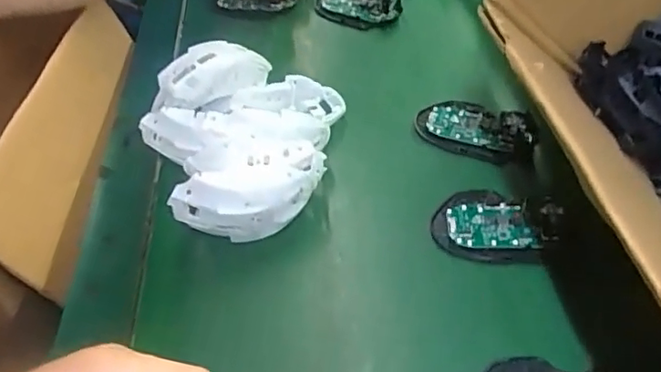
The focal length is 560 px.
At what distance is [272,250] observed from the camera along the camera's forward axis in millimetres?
468

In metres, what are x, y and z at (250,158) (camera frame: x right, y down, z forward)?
(-0.063, -0.022, 0.452)

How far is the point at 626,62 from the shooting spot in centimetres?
46.7

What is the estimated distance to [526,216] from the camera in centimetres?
45.5

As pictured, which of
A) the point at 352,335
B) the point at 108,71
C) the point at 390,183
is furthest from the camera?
the point at 108,71

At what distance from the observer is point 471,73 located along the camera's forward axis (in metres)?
0.605

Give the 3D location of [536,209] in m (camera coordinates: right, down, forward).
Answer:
(0.170, 0.019, 0.454)

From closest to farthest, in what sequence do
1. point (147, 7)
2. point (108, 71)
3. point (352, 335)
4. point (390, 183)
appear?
point (352, 335), point (390, 183), point (108, 71), point (147, 7)

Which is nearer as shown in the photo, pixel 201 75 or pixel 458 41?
pixel 201 75

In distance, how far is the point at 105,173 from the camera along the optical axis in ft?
1.751

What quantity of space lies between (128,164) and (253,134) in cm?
16.1

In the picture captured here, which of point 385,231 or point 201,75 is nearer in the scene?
point 385,231

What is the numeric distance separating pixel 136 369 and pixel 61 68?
491mm

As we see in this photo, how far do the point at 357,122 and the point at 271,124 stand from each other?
0.445 feet

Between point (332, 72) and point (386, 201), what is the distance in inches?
9.18

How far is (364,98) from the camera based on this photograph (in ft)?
2.011

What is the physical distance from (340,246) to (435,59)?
0.292 meters

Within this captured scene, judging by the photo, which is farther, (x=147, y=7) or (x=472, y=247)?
(x=147, y=7)

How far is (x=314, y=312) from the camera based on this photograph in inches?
17.47

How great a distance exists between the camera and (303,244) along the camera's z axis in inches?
18.34

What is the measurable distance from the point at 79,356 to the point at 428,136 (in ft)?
1.246

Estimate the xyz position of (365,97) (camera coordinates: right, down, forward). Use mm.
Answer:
(39, -98, 614)

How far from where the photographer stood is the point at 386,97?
0.615 meters
